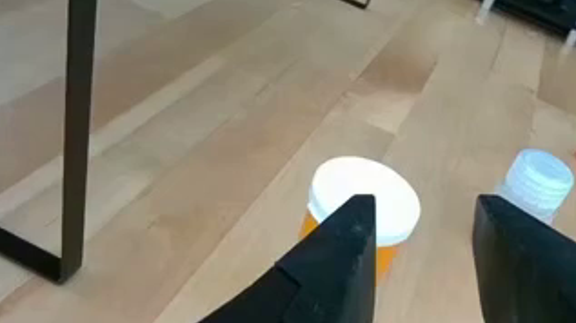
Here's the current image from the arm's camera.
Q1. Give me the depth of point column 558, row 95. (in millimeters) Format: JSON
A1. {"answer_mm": 524}

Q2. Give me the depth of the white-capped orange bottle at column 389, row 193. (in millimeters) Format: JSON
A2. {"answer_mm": 243}

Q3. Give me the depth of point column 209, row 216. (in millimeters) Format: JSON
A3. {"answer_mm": 306}

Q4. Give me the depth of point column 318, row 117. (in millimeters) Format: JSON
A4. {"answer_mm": 401}

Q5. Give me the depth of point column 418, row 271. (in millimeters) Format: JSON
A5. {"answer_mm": 308}

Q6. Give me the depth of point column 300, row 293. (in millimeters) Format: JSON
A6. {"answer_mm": 70}

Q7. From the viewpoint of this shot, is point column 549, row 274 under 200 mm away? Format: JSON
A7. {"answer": true}

